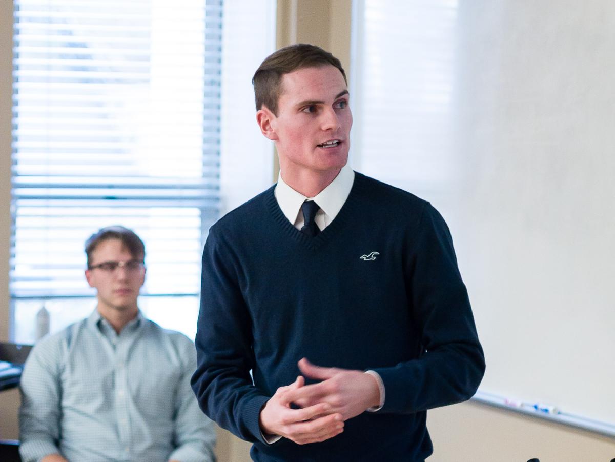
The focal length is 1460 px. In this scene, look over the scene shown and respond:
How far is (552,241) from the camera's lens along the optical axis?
15.2 feet

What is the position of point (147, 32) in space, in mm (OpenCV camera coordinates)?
(-735, -914, 6711)

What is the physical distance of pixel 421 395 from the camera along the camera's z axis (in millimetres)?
2529

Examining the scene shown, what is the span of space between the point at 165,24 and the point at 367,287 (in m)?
4.18

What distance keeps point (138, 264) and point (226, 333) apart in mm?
2480

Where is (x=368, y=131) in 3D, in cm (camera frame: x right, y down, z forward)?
(26, -42, 618)

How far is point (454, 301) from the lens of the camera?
2719mm

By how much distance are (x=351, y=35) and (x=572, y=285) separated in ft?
7.44

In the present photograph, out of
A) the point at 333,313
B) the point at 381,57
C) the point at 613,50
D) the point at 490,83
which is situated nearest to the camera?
the point at 333,313

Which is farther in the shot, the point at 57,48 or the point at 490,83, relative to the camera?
the point at 57,48

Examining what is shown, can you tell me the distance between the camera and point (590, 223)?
4.39m

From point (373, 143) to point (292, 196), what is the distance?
3160 millimetres

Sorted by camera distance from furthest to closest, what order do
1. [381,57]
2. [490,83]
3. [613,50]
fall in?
[381,57] → [490,83] → [613,50]

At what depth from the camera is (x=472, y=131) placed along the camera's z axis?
17.2 ft

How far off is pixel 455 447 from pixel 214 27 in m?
2.50

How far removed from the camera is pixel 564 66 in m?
4.54

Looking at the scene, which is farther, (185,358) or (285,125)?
(185,358)

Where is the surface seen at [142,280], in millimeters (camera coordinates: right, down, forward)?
(-611, 184, 5402)

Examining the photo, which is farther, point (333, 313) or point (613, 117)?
point (613, 117)

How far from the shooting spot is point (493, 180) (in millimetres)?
5074

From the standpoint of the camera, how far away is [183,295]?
687 cm

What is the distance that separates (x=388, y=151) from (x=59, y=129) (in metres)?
1.56

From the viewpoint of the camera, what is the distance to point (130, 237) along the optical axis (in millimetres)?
5391
